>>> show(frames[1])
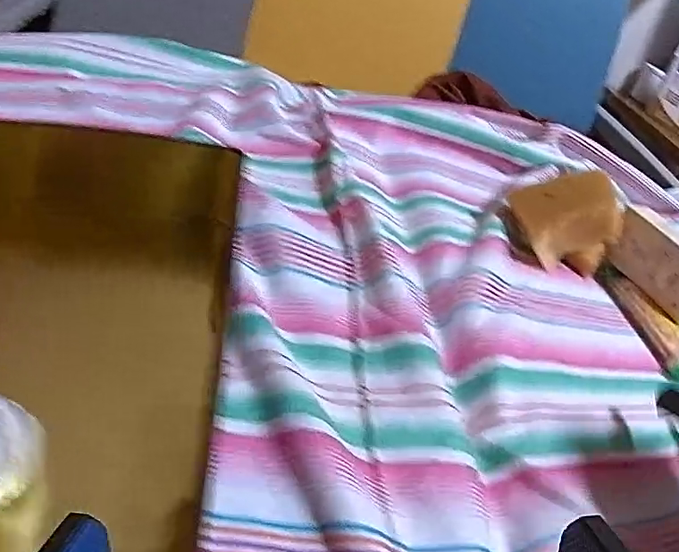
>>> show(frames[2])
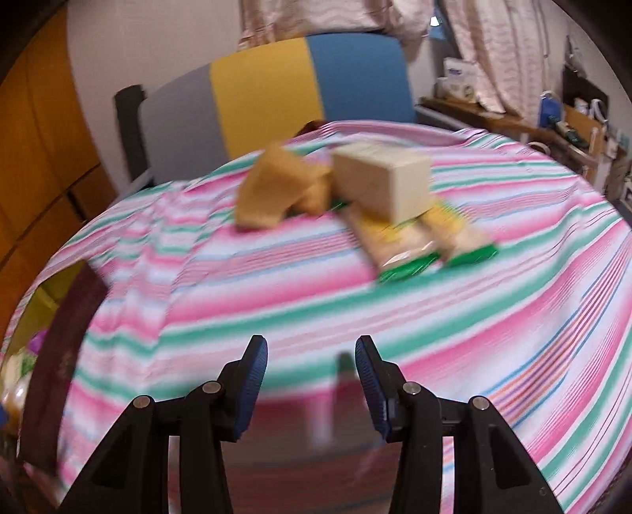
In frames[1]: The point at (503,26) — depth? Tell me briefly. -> Roughly 0.986 metres from the viewpoint.
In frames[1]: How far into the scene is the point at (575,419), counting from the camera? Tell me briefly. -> Approximately 0.276 metres.
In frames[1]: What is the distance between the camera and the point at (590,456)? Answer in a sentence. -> The depth is 0.256 metres.
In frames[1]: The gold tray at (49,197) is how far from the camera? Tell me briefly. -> 0.296 metres.
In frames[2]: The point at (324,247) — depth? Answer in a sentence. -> The depth is 0.217 metres.
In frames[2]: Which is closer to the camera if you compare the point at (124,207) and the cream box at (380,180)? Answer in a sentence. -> It's the cream box at (380,180).
